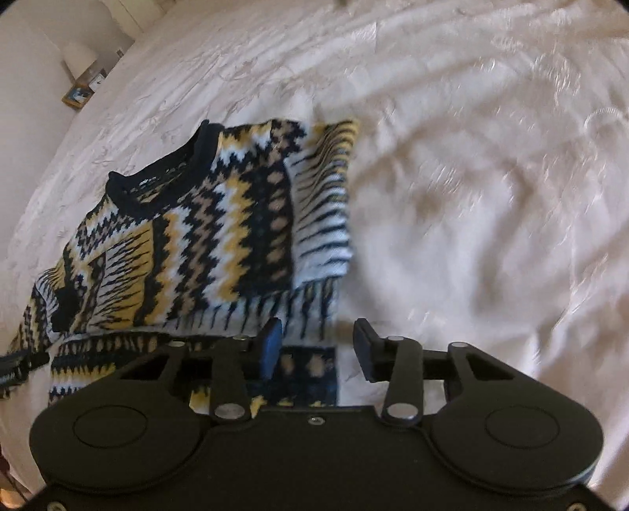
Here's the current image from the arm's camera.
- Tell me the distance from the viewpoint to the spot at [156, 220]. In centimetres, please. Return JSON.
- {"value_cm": 26.4}
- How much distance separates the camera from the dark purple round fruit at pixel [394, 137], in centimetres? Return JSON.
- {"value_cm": null}
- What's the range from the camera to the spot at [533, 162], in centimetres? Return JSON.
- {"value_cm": 15.8}
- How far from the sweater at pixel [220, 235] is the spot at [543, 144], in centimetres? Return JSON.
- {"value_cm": 25.8}
